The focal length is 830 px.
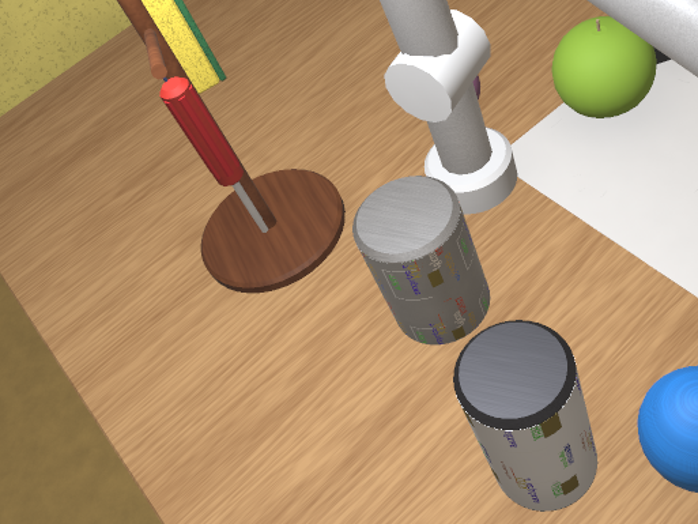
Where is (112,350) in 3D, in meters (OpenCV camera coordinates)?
(-0.198, 0.074, 0.712)

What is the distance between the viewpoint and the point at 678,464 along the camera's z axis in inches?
17.63

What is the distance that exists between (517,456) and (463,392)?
4.8cm

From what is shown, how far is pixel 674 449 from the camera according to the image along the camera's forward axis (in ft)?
1.465

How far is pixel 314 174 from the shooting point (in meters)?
0.741

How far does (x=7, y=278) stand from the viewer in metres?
0.814

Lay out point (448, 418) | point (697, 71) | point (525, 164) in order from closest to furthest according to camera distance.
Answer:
point (697, 71)
point (448, 418)
point (525, 164)

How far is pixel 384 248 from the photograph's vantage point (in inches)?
20.99

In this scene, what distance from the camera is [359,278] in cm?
67.0

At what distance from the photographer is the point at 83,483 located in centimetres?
183.3

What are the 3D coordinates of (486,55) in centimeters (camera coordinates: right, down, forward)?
(9.9, -15.0, 59.2)

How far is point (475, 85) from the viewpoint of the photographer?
71.0cm

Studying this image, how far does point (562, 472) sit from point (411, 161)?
1.126ft

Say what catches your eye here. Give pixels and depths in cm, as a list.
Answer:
- can (423, 259): 52.6 cm
- screwdriver (206, 139): 46.3 cm
- sponge (170, 14): 65.3 cm

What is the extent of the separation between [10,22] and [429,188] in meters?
0.628

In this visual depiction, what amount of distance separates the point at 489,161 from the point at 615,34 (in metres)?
0.139

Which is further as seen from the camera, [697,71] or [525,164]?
[525,164]
